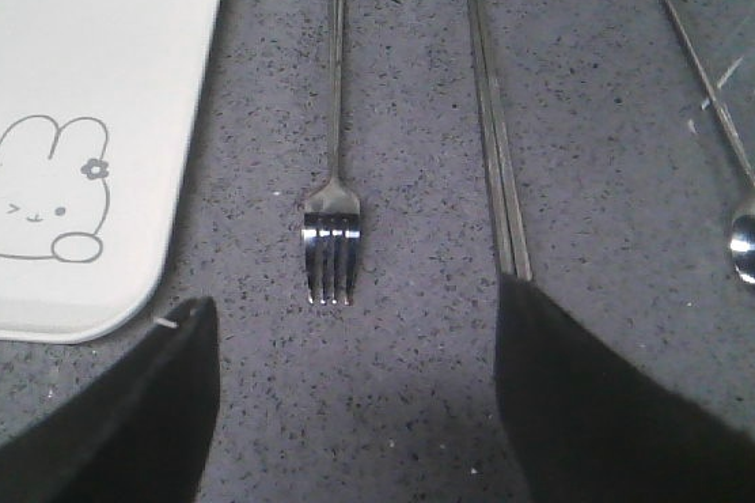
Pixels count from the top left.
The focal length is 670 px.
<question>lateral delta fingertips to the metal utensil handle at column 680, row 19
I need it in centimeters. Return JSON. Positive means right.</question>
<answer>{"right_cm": 17.5}</answer>
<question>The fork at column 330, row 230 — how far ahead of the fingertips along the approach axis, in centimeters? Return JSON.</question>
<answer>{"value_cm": 15.8}</answer>
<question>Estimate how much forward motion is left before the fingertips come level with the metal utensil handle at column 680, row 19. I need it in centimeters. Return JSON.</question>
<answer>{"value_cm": 27.3}</answer>
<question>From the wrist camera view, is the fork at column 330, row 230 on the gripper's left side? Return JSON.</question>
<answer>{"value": true}</answer>
